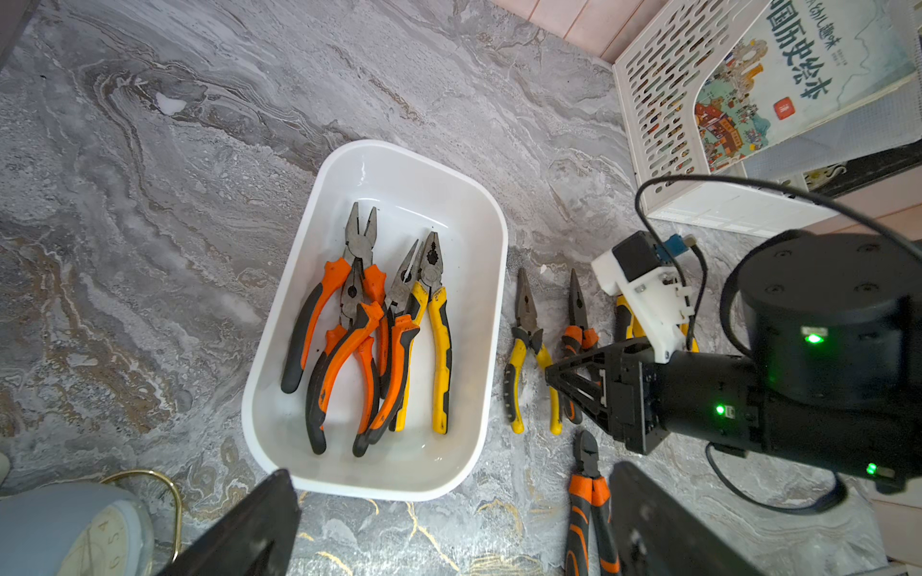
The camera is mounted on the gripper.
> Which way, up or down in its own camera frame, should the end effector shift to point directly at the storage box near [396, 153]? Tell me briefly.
Up.
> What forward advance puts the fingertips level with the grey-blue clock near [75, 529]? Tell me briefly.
Roughly 0.025 m ahead of the tips.
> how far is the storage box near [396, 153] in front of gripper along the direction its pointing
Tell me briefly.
Approximately 0.231 m.
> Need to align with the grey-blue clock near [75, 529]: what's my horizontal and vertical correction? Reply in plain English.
0.176 m to the left and 0.071 m down to line up with the grey-blue clock near [75, 529].
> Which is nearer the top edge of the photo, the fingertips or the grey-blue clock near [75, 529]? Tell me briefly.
The fingertips are closer to the top edge than the grey-blue clock near [75, 529].
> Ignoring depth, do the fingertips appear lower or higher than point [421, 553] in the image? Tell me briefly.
In the image, the fingertips appear higher than point [421, 553].
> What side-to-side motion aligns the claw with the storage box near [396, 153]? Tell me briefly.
0.047 m to the left or so.
